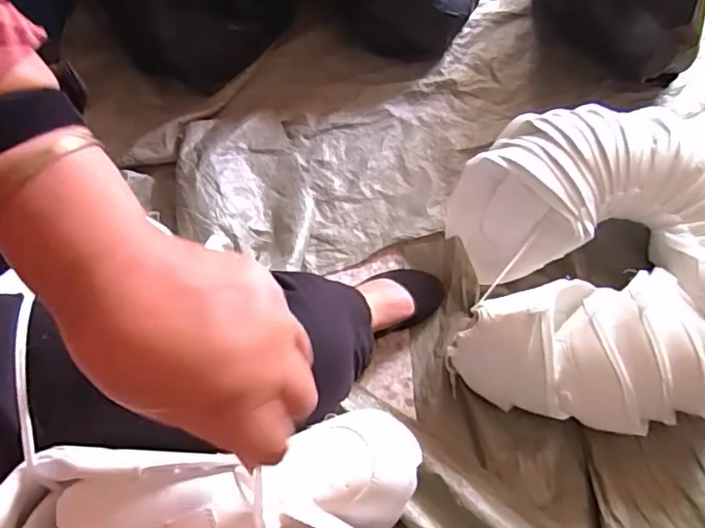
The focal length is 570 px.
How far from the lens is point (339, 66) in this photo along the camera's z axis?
3.606 ft

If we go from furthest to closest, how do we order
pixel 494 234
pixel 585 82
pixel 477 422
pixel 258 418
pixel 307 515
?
1. pixel 585 82
2. pixel 494 234
3. pixel 477 422
4. pixel 307 515
5. pixel 258 418

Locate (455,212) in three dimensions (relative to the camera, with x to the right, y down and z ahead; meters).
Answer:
(0.163, -0.087, 0.924)

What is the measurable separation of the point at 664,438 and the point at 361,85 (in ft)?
2.485

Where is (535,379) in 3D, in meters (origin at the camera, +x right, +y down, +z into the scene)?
(0.242, 0.152, 0.807)

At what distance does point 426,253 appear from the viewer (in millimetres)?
927

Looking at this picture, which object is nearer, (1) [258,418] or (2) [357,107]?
(1) [258,418]

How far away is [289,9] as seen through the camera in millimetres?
976

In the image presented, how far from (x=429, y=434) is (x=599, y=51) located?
808mm

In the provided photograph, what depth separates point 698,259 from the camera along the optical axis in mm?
830

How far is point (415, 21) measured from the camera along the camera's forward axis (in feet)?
3.288

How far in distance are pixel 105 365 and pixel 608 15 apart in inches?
43.81

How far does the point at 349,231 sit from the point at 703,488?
1.961 ft

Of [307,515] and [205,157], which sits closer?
[307,515]

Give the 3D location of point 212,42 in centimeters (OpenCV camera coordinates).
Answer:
(-23.6, -37.4, 90.1)

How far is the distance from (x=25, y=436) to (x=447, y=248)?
70.3 cm

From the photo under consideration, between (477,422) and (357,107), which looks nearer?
(477,422)

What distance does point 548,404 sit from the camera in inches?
31.13

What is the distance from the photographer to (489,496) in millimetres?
779

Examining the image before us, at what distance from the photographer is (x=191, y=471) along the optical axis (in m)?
0.308

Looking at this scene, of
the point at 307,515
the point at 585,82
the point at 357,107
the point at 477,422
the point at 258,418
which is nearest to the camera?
the point at 258,418

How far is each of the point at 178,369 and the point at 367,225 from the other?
0.728 metres

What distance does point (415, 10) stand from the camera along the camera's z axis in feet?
3.254
